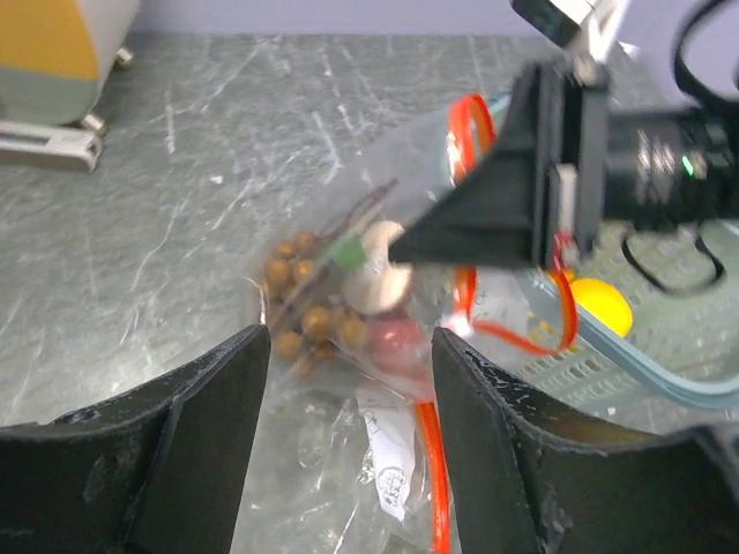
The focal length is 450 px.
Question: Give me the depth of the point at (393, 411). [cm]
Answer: 41.0

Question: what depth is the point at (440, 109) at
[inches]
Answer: 25.9

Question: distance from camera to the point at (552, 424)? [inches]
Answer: 2.8

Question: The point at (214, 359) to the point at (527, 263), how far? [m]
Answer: 0.168

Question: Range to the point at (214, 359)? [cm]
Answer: 10.9

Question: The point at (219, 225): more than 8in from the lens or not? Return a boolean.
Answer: true

